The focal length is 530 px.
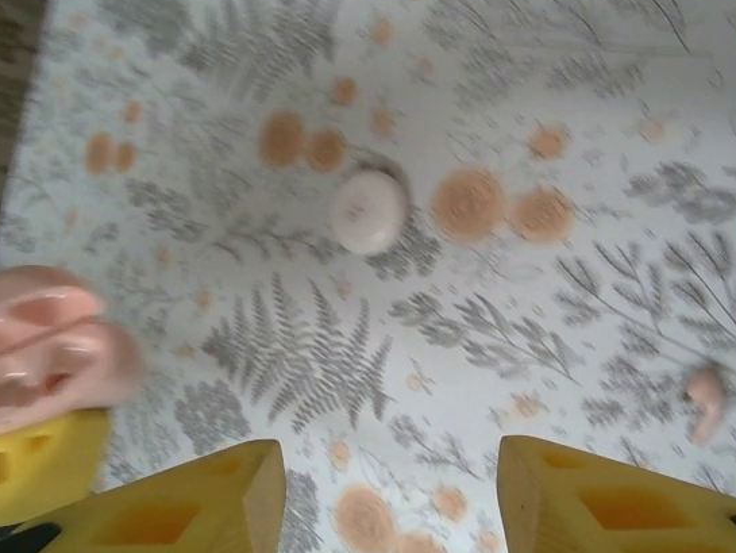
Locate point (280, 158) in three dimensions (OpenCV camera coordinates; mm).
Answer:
(-61, -81, 365)

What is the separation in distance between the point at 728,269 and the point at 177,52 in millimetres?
416

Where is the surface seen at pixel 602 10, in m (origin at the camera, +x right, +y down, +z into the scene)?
(0.119, -0.135, 0.258)

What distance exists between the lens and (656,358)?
0.239 m

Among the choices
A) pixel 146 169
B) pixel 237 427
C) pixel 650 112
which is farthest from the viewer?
pixel 146 169

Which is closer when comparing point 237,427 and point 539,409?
point 539,409

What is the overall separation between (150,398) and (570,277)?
0.330m

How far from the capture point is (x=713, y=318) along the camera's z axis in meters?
0.228

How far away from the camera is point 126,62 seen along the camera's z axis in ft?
1.525

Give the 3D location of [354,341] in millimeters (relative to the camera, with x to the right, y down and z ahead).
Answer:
(-8, 39, 325)

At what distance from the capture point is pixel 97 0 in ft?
1.624

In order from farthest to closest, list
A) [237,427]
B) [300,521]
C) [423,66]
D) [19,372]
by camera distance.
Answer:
[237,427] > [300,521] > [423,66] > [19,372]

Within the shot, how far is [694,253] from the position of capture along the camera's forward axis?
0.763 feet

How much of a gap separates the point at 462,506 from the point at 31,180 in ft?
1.689

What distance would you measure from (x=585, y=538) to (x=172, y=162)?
0.425 metres

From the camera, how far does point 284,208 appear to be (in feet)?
1.181

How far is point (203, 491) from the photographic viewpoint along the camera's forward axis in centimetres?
7.3

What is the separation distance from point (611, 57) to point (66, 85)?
19.52 inches

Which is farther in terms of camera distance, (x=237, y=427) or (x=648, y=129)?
(x=237, y=427)

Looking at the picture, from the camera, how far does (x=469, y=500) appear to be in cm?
28.2

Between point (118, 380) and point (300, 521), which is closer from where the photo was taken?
point (118, 380)

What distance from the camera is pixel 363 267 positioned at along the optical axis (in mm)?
324
